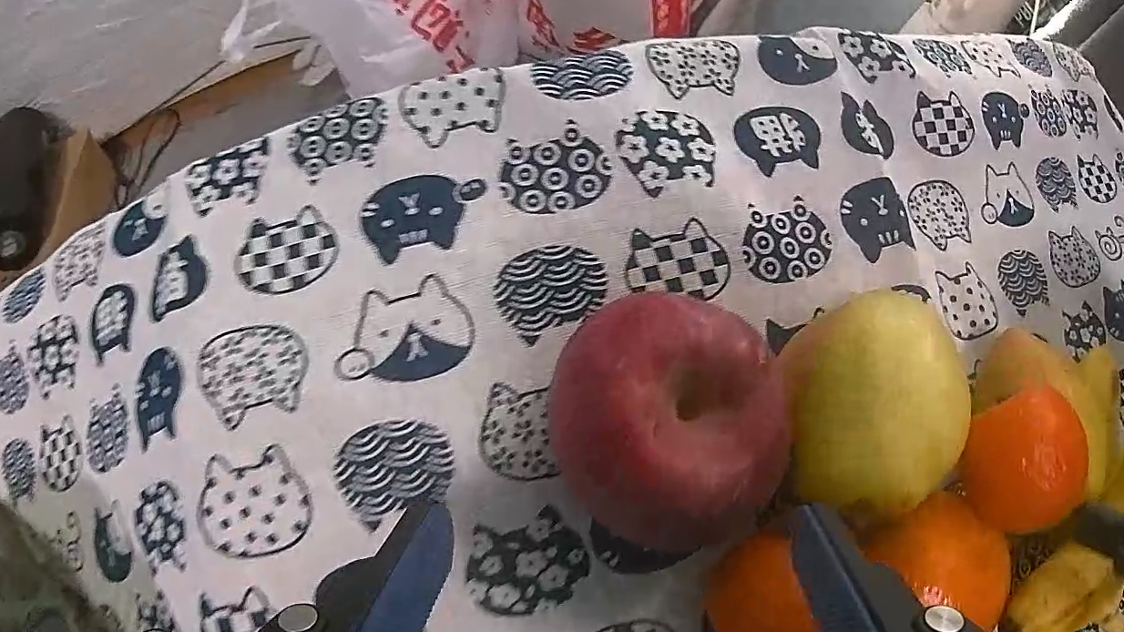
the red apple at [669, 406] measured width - 0.06 m
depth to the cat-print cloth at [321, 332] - 0.18 m
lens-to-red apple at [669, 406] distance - 0.14 m
